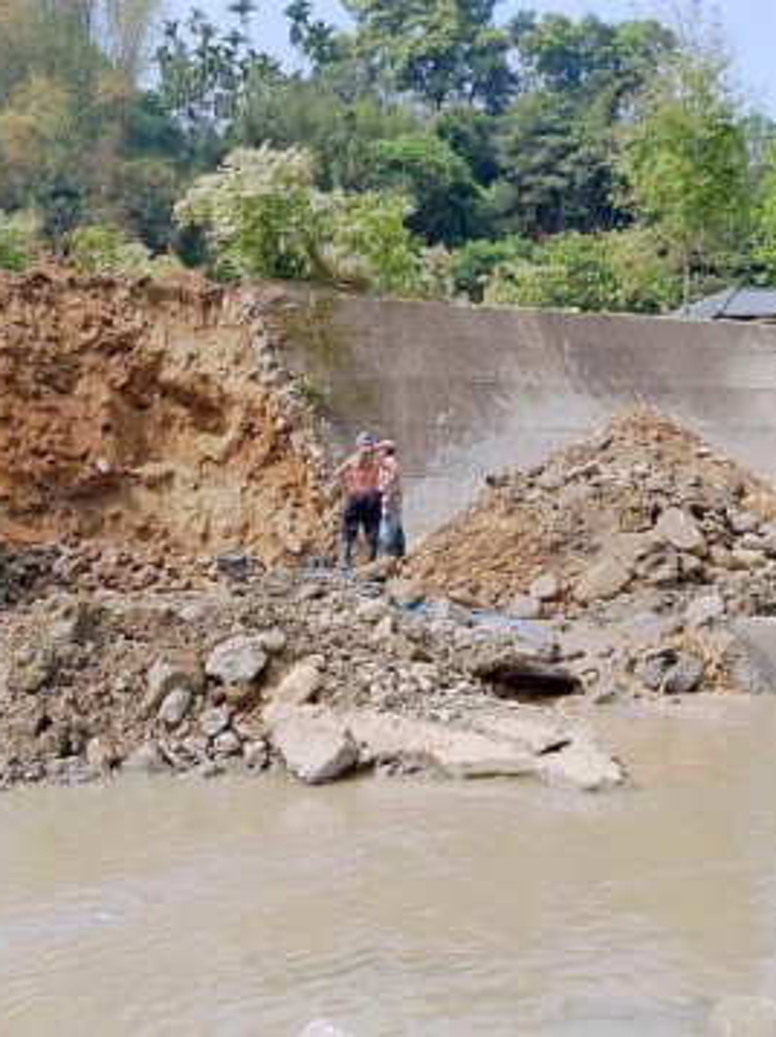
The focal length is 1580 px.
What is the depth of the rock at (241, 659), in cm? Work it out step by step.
Opposite edges: (205, 658), (269, 658)
Physical size ≈ 37.0 cm
Size in the image = 269 - 205 = 64 px
Depth = focal length * physical size / size in the image = 1580 * 37.0 / 64 = 913.4 cm
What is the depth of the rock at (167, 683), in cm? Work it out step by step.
Opposite edges: (145, 683), (202, 683)
Physical size ≈ 32.4 cm
Size in the image = 202 - 145 = 57 px
Depth = focal length * physical size / size in the image = 1580 * 32.4 / 57 = 898.1 cm
